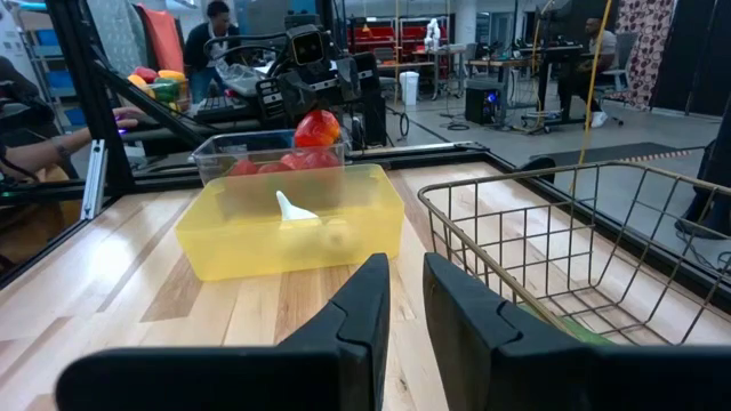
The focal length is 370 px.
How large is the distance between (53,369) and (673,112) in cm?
607.8

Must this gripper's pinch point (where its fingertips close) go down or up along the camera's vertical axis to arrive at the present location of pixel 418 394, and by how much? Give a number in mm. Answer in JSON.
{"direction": "down", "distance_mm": 114}

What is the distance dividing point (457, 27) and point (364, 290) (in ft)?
16.906

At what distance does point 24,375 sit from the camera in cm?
29.0

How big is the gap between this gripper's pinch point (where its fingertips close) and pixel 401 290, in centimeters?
27.4

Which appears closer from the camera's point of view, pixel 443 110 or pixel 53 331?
pixel 53 331

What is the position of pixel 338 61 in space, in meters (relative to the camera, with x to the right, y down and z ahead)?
(-0.043, -0.211, 0.534)

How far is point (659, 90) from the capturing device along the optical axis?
458.7 cm

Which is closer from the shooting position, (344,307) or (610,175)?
(344,307)

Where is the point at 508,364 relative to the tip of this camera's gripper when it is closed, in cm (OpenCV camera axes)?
(1.0, 0.4, -5.5)

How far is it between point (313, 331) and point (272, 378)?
28mm

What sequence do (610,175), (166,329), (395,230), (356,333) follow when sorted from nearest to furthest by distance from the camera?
1. (356,333)
2. (166,329)
3. (395,230)
4. (610,175)

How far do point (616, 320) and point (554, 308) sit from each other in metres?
0.050

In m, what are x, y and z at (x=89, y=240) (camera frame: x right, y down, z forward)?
(-0.403, 0.047, 0.531)

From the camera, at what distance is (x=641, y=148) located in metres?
3.615

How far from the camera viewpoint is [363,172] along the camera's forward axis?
1.904 feet

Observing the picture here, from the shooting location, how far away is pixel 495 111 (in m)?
4.402

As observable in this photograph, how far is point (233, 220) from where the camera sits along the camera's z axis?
21.59 inches

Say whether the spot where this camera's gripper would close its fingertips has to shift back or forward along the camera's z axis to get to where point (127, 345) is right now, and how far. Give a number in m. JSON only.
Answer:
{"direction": "forward", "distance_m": 0.212}

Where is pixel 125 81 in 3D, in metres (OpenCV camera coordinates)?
(-0.435, -0.225, 0.656)

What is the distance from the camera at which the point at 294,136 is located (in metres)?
0.615

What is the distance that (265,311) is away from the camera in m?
0.352

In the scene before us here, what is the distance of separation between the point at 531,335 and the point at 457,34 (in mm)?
5165

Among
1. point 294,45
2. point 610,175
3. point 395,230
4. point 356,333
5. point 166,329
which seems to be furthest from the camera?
point 610,175

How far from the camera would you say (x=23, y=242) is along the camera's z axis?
2.040ft

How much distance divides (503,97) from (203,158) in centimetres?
431.3
